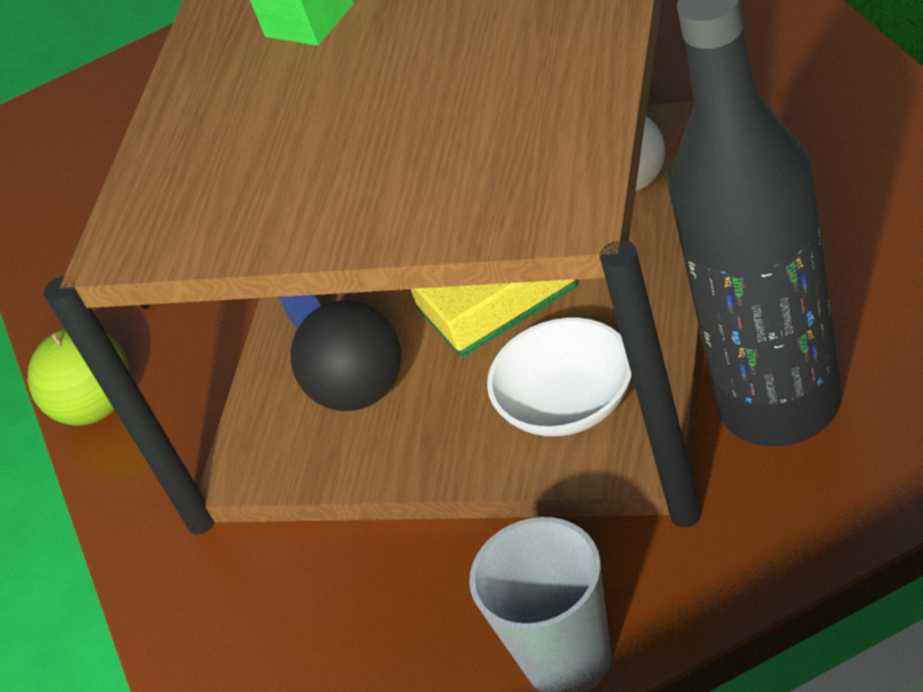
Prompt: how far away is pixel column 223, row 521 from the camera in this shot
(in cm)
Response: Approximately 108.1 cm.

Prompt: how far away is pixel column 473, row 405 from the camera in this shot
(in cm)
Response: Approximately 107.3 cm.

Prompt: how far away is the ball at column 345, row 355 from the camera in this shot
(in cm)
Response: Approximately 104.5 cm.

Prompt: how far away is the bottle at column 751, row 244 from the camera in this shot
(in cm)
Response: Approximately 89.1 cm.

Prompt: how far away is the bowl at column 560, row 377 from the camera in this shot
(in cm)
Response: Approximately 106.5 cm.

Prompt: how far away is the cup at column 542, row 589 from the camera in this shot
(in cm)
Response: Approximately 94.3 cm.

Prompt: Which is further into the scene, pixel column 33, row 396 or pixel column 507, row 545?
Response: Pixel column 33, row 396 is further.

